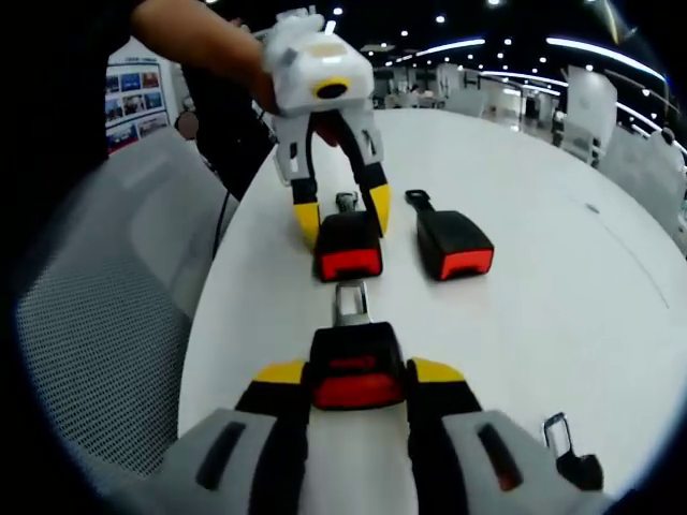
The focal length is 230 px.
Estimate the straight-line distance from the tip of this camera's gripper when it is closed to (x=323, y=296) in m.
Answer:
0.065

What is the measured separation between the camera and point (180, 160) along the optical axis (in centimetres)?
24.3

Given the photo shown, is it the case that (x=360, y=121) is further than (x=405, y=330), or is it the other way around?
(x=360, y=121)

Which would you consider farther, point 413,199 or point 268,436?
point 413,199

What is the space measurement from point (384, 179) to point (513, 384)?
7.70 inches

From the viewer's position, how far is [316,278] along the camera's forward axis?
189 mm

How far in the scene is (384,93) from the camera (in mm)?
4886

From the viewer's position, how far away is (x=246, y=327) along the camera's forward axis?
158 millimetres

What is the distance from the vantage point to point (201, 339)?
151 mm

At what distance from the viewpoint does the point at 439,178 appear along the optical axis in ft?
1.036

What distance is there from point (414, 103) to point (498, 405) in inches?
239.40

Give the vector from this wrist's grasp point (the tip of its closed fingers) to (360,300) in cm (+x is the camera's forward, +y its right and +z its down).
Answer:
(4.0, 0.3, -3.5)

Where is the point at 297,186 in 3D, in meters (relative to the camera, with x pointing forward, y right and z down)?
(0.184, -0.046, -0.067)

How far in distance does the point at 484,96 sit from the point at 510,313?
5.273ft

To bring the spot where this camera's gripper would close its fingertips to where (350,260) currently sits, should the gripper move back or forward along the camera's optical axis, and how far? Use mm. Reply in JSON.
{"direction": "forward", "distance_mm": 45}

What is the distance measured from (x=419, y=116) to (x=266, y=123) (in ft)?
2.574

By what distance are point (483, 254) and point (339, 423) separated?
0.493ft

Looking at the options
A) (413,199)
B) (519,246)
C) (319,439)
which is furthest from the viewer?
(413,199)

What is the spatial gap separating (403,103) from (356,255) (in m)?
6.048

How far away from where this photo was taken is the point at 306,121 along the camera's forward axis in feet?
0.544

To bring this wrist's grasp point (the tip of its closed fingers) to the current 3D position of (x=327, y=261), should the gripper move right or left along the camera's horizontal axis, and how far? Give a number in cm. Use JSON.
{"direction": "left", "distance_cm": 2.1}

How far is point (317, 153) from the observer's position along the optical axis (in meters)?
0.497

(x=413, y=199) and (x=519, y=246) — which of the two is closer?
(x=519, y=246)

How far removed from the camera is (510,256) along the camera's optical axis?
17.7 cm

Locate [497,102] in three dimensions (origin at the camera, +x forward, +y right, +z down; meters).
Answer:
(3.738, 3.715, -4.100)

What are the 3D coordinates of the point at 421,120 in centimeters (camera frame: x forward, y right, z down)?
(82.4, 31.0, -63.3)

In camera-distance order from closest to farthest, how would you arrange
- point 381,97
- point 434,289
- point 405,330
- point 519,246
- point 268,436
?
point 268,436
point 405,330
point 434,289
point 519,246
point 381,97
